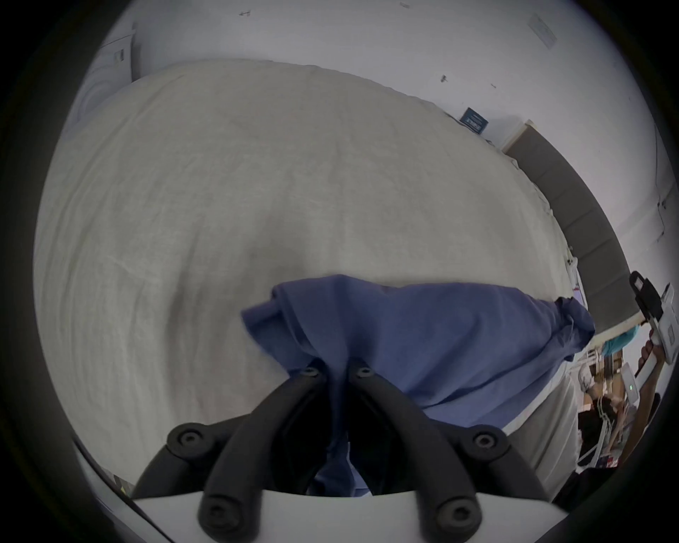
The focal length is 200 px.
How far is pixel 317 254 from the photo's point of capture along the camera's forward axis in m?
0.148

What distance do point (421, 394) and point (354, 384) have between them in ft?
0.266

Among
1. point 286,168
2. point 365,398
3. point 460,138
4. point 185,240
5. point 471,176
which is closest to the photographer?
point 365,398

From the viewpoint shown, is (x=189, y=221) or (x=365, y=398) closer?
(x=365, y=398)

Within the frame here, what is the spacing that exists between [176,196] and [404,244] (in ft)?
0.702

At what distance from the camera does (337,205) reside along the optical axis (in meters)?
0.175

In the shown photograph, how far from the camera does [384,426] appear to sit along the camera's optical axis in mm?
56

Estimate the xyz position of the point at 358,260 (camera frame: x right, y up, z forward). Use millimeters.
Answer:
(14, 9, 157)

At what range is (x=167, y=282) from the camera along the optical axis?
0.342 feet

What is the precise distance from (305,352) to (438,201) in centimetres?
24.3

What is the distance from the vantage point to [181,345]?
0.306 feet

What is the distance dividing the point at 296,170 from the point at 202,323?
158 mm

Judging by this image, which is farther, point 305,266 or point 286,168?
point 286,168

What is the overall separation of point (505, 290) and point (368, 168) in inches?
8.55

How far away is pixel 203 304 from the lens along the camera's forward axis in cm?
10.9

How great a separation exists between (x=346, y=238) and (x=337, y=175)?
80 millimetres

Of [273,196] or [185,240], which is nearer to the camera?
[185,240]

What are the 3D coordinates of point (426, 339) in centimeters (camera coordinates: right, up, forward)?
(6.2, -4.9, 13.2)

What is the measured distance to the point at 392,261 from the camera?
0.551ft

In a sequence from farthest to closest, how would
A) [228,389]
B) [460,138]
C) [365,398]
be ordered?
[460,138] → [228,389] → [365,398]

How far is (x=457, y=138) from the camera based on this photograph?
45.5cm

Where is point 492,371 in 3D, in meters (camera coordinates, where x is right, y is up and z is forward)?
(0.155, -0.101, 0.149)

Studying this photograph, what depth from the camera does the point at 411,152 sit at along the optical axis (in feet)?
0.901
